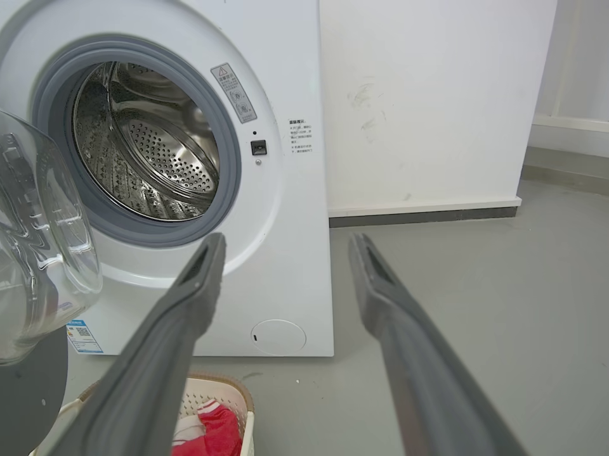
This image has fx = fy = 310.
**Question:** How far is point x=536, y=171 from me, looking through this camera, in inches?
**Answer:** ~54.3 in

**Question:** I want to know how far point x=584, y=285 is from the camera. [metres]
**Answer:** ~0.834 m

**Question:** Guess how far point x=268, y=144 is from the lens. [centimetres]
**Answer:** ~45.9 cm

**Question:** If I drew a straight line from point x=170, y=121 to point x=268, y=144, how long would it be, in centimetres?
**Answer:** ~48.9 cm

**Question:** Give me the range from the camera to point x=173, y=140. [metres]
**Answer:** ~0.826 m

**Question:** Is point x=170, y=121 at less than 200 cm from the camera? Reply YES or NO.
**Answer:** YES

